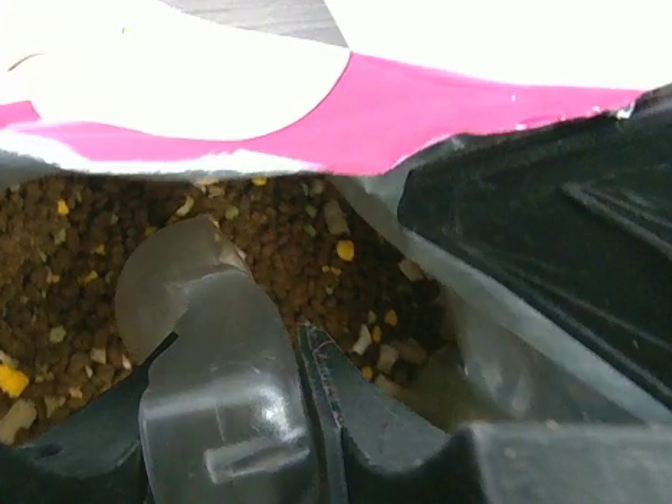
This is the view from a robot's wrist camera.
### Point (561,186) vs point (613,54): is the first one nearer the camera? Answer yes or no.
Yes

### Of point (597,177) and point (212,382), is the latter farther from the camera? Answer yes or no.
No

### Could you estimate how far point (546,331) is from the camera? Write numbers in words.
Fourteen centimetres

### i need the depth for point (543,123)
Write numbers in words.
Twelve centimetres

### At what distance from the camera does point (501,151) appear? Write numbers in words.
Thirteen centimetres

